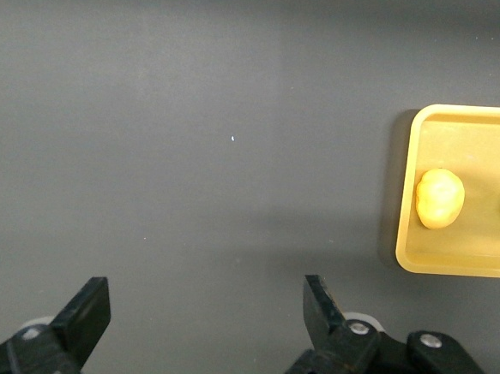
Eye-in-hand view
How much space is there between your fingertips and the potato at x=440, y=198?
=> 44.4 cm
